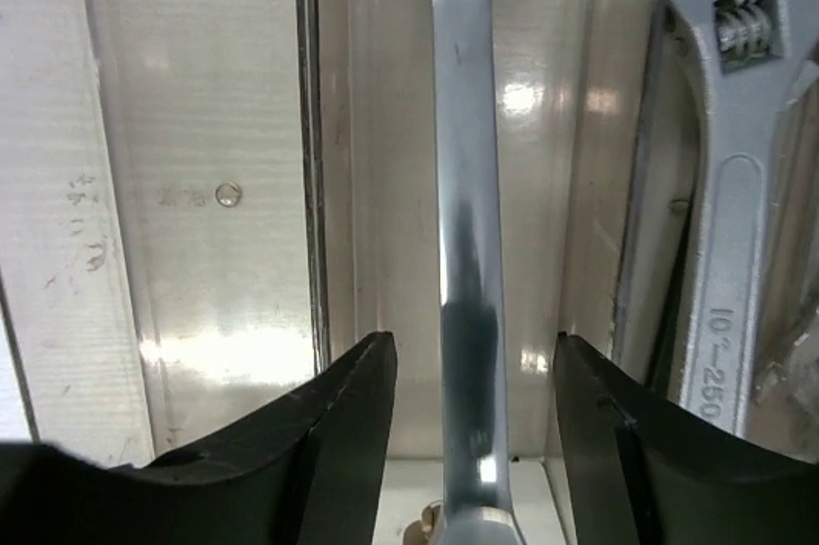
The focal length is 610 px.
### Sideways, where's the adjustable spanner @ (732, 217) compared to the fingertips? No need to be exact.
Right by 76 mm

### how far till the fingertips are even with the adjustable spanner @ (732, 217)
No need to be exact.
44 mm

